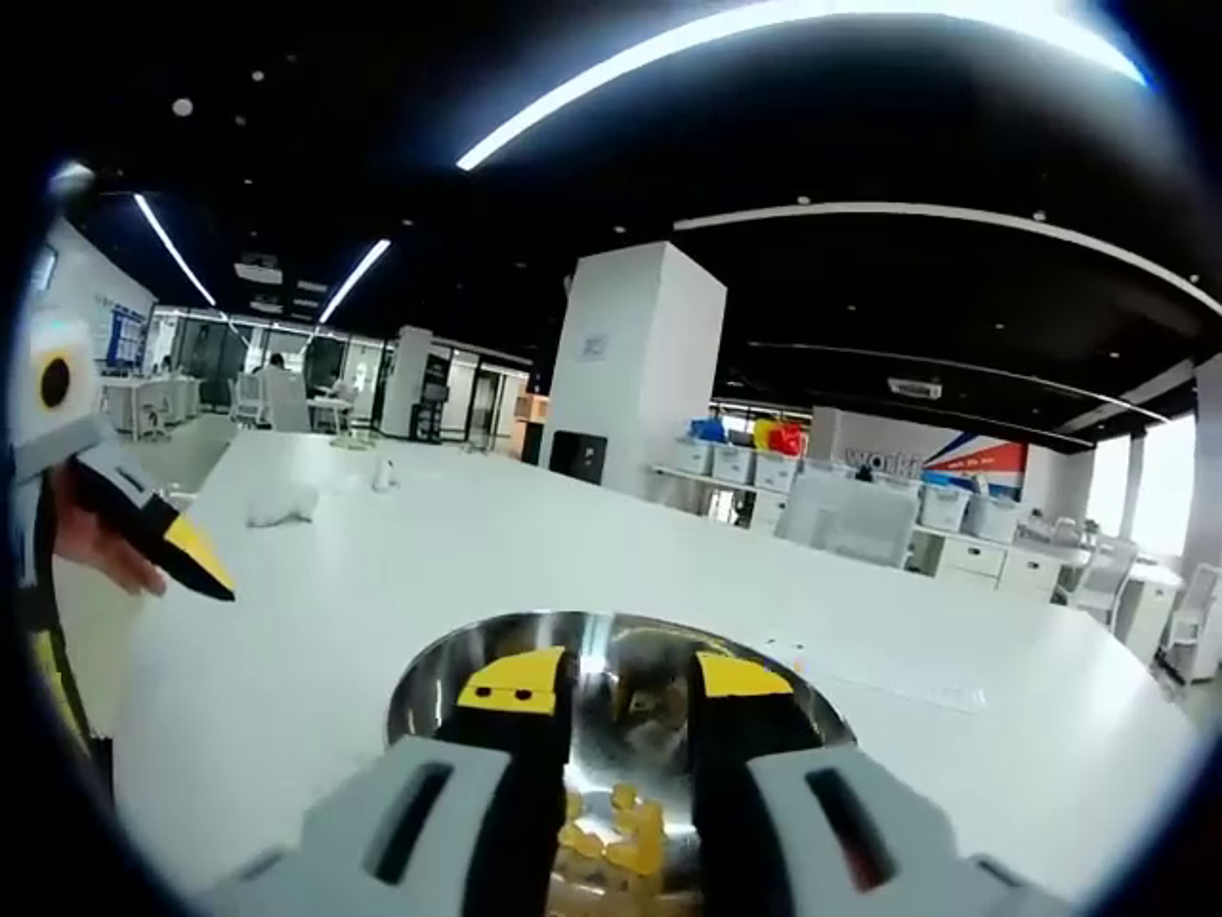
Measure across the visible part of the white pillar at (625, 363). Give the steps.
True size: about 143.9 cm
Opposite edges: (558, 350), (713, 381)
Apparent size = sqrt((713 - 558)^2 + (381 - 350)^2) = 158 px
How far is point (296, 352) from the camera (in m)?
4.964
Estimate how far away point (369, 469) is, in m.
0.924
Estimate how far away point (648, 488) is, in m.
3.110
